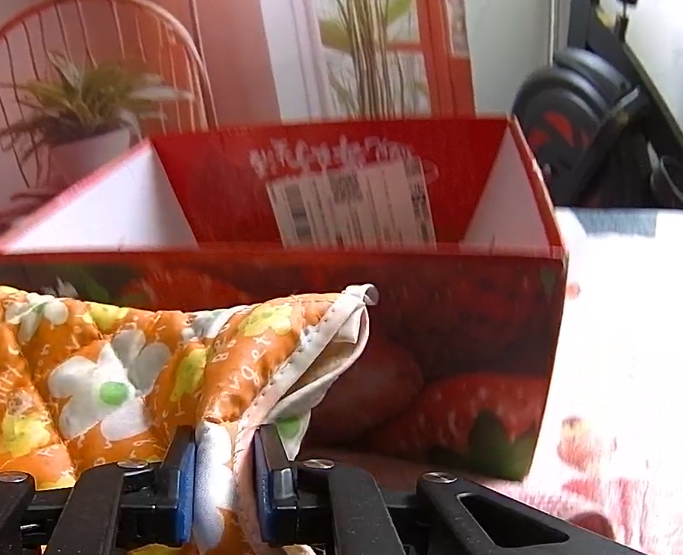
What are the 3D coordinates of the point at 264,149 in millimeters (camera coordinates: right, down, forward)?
(-61, -105, 446)

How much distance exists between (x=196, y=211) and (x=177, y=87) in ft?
1.590

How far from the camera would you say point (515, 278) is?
0.213 metres

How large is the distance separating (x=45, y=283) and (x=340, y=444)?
0.178m

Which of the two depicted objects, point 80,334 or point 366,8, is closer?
point 80,334

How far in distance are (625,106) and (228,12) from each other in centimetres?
74.2

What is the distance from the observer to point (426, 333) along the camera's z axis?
9.20 inches

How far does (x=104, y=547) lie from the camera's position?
0.061 m

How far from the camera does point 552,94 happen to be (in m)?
1.143

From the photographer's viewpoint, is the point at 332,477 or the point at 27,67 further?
the point at 27,67

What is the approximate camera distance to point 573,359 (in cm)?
35.0

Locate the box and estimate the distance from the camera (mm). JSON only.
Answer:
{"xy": [474, 309], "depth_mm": 223}

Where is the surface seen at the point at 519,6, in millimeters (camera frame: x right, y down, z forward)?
(508, -716, 1319)

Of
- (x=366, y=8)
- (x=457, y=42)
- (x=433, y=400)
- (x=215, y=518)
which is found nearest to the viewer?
(x=215, y=518)

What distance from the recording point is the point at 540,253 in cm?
20.7

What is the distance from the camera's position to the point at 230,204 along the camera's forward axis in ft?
1.560

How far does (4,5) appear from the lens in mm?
700

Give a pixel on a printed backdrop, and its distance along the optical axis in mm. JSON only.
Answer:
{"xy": [101, 11], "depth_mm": 767}

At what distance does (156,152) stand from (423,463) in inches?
13.69
